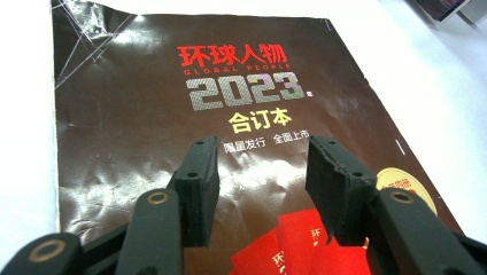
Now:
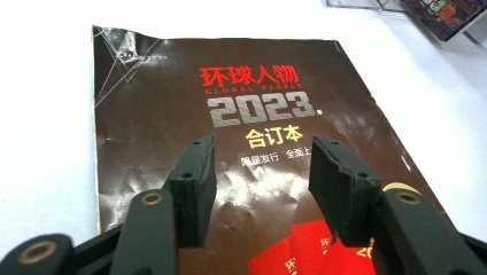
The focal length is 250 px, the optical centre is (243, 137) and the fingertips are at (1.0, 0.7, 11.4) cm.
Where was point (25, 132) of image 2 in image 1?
out of view
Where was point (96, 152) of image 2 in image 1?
[57, 140]
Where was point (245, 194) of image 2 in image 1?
[228, 183]
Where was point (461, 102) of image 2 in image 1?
[455, 83]
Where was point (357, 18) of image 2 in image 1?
out of view
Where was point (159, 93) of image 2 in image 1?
[131, 73]
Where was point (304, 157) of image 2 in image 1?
[293, 142]
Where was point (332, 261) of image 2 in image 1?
[323, 254]
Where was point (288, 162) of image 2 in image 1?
[276, 147]
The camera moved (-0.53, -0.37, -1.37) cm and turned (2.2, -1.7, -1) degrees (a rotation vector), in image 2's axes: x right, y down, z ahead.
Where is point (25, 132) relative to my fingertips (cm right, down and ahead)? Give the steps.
In image 1: out of view, so can't triangulate
Estimated depth ≈ 12.8 cm
Right of the camera = (x − centre x) × depth ÷ focal length = (25 − 243) × 12.8 ÷ 250 = -11.2 cm
Down from the camera = (y − centre y) × depth ÷ focal length = (132 − 137) × 12.8 ÷ 250 = -0.3 cm
Offset = (right, down, depth) − fingertips = (-11.2, -0.3, 12.8) − (1.0, 0.7, 11.4) = (-12.2, -1.0, 1.4) cm
Would the fingertips close on that exact spot? no
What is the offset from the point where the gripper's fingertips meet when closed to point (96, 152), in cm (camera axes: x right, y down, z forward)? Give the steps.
In image 1: (57, 140)
Lens distortion: small
Without the rotation = (57, 140) rotated by (-2.2, 1.7, 1) degrees = (68, 146)
Shift in x = 68 − 96 = -28 px
Pixels from centre = 68 − 243 = -175 px
Depth = (focal length × move right − pixels from centre × move ahead) ÷ shift = (250 × (-0.53) − (-175) × (-1.37)) ÷ (-28) = (-132.5 − 239.75) ÷ (-28) = -372.25 ÷ (-28) = 13.3 cm
Right of the camera = (x − centre x) × depth ÷ focal length = (96 − 243) × 13.3 ÷ 250 = -7.8 cm
Down from the camera = (y − centre y) × depth ÷ focal length = (152 − 137) × 13.3 ÷ 250 = 0.8 cm
Offset = (right, down, depth) − fingertips = (-7.8, 0.8, 13.3) − (1.0, 0.7, 11.4) = (-8.8, 0.1, 1.9) cm
Would the fingertips close on that exact spot? no
